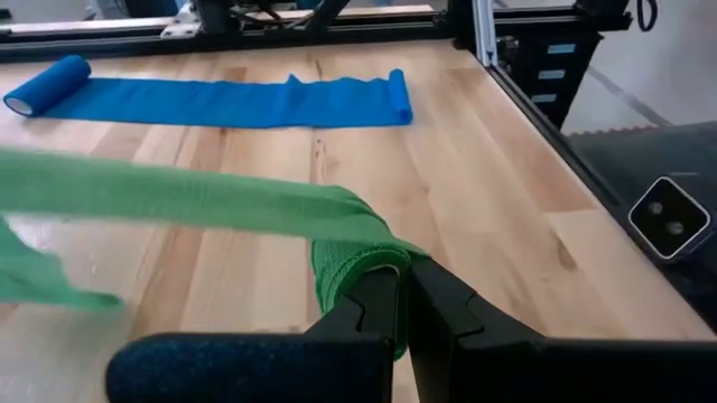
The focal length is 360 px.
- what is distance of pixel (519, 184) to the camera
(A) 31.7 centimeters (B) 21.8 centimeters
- A
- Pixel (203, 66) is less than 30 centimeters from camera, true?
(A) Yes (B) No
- B
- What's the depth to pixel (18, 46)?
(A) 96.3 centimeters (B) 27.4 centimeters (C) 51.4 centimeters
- C
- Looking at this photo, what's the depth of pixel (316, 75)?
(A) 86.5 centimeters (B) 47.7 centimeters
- B
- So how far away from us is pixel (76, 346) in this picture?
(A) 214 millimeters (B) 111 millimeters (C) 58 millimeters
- A
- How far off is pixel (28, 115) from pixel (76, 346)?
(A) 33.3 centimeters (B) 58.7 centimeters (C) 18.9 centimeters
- A
